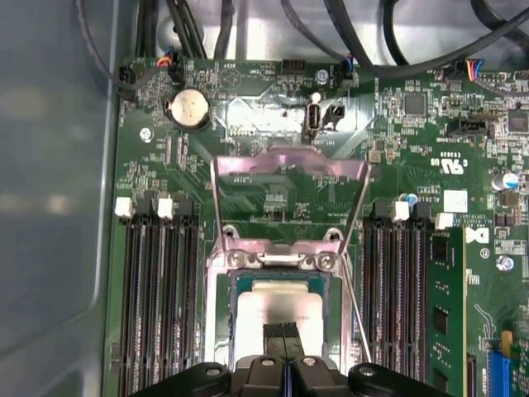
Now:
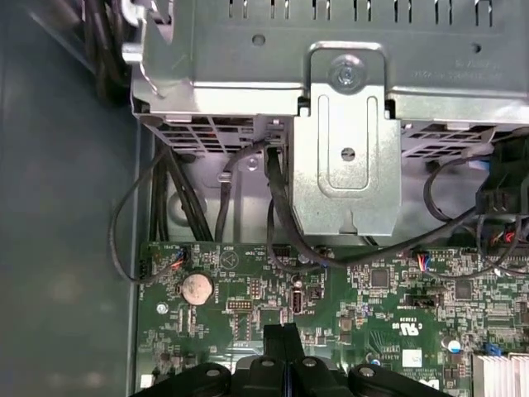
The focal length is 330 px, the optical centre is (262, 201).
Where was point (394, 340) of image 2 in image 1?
[434, 179]
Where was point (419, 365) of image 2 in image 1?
[464, 209]
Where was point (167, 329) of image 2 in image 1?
[152, 161]
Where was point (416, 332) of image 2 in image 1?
[460, 170]
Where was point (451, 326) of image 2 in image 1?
[504, 164]
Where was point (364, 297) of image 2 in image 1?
[396, 126]
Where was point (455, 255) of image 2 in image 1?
[507, 79]
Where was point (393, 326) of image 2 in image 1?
[432, 162]
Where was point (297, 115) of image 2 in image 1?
out of view
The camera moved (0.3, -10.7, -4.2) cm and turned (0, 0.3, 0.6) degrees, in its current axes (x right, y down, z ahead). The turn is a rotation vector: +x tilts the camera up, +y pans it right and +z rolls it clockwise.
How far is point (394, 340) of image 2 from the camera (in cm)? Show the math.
Match in image 1: (434, 179)
Lens distortion: small
With the camera's turn undone = (434, 179) rotated by (0, -0.3, -0.6) degrees = (432, 177)
Shift in y = 177 - 340 = -163 px
Pixels from centre = 177 - 201 = -24 px
Depth = (focal length · move down - pixels from centre · move ahead) / shift = (330 · (-10.7) - (-24) · (-4.2)) / (-163) = (-3531 - 100.8) / (-163) = -3631.8 / (-163) = 22.3 cm
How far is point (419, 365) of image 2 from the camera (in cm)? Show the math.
Match in image 1: (464, 209)
Lens distortion: small
With the camera's turn undone = (464, 209) rotated by (0, -0.3, -0.6) degrees = (462, 207)
Shift in y = 207 - 365 = -158 px
Pixels from centre = 207 - 201 = 6 px
Depth = (focal length · move down - pixels from centre · move ahead) / shift = (330 · (-10.7) - 6 · (-4.2)) / (-158) = (-3531 - (-25.2)) / (-158) = -3505.8 / (-158) = 22.2 cm
